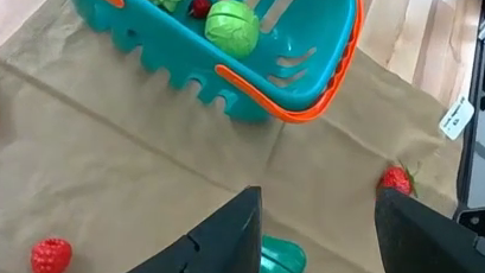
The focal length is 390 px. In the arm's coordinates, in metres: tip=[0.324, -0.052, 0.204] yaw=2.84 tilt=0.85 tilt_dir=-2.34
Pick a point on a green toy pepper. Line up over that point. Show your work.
Green toy pepper: at (284, 256)
Spot straight below the gripper: (176, 262)
Gap right in the image ≈ 0.075 m
Gap up in the image ≈ 0.004 m
Image right, in the arm's axes = (cos(yaw), sin(yaw)) = (cos(2.84), sin(2.84)) = (-0.955, 0.297)
Image up, in the arm's axes = (-sin(yaw), cos(yaw)) = (-0.297, -0.955)
Move = gap right × image right + gap up × image up = 0.075 × (-0.955, 0.297) + 0.004 × (-0.297, -0.955) = (-0.073, 0.018) m
Target = tip + move = (0.324, -0.052) + (-0.073, 0.018) = (0.251, -0.034) m
Distance to move = √((-0.073)² + 0.018²) = 0.075 m
Lined up before the move (within 0.02 m)? 0.075 ≥ 0.02, so no
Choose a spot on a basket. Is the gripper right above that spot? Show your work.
Basket: at (270, 95)
Spot straight below the gripper: (176, 262)
Gap right in the image ≈ 0.033 m
Gap up in the image ≈ 0.101 m
Image right, in the arm's axes = (cos(yaw), sin(yaw)) = (cos(2.84), sin(2.84)) = (-0.955, 0.297)
Image up, in the arm's axes = (-sin(yaw), cos(yaw)) = (-0.297, -0.955)
Move = gap right × image right + gap up × image up = 0.033 × (-0.955, 0.297) + 0.101 × (-0.297, -0.955) = (-0.062, -0.087) m
Target = tip + move = (0.324, -0.052) + (-0.062, -0.087) = (0.262, -0.139) m
Distance to move = √((-0.062)² + (-0.087)²) = 0.107 m
Lined up (within 0.02 m)? 0.107 ≥ 0.02, so no
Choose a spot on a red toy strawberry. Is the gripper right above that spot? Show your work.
Red toy strawberry: at (49, 255)
Spot straight below the gripper: (176, 262)
Gap right in the image ≈ -0.082 m
Gap up in the image ≈ 0.000 m
Image right, in the arm's axes = (cos(yaw), sin(yaw)) = (cos(2.84), sin(2.84)) = (-0.955, 0.297)
Image up, in the arm's axes = (-sin(yaw), cos(yaw)) = (-0.297, -0.955)
Move = gap right × image right + gap up × image up = -0.082 × (-0.955, 0.297) + 0.000 × (-0.297, -0.955) = (0.078, -0.024) m
Target = tip + move = (0.324, -0.052) + (0.078, -0.024) = (0.402, -0.076) m
Distance to move = √(0.078² + (-0.024)²) = 0.082 m
Lined up (within 0.02 m)? 0.082 ≥ 0.02, so no
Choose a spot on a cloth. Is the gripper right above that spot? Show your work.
Cloth: at (110, 160)
Spot straight below the gripper: (176, 262)
Gap right in the image ≈ -0.056 m
Gap up in the image ≈ 0.071 m
Image right, in the arm's axes = (cos(yaw), sin(yaw)) = (cos(2.84), sin(2.84)) = (-0.955, 0.297)
Image up, in the arm's axes = (-sin(yaw), cos(yaw)) = (-0.297, -0.955)
Move = gap right × image right + gap up × image up = -0.056 × (-0.955, 0.297) + 0.071 × (-0.297, -0.955) = (0.032, -0.084) m
Target = tip + move = (0.324, -0.052) + (0.032, -0.084) = (0.356, -0.136) m
Distance to move = √(0.032² + (-0.084)²) = 0.090 m
Lined up (within 0.02 m)? 0.090 ≥ 0.02, so no
